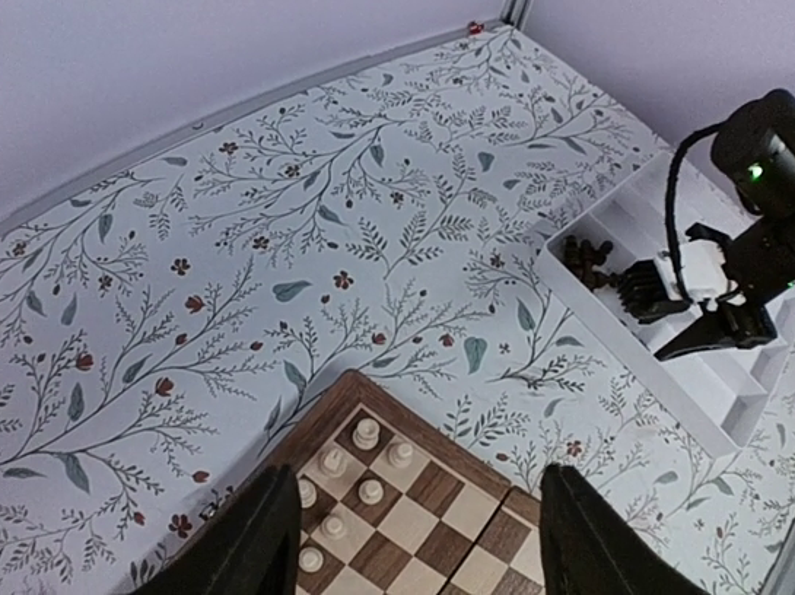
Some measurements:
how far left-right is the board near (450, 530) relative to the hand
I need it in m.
right by 0.020 metres

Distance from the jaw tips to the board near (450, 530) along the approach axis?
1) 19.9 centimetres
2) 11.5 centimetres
2

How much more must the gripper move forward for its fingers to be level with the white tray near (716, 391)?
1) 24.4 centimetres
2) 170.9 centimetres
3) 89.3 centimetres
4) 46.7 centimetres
1

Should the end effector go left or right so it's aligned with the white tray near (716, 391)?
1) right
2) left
1

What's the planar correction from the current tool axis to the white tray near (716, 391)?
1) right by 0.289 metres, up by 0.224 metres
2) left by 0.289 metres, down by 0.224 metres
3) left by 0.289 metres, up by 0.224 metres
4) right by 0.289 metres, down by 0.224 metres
4

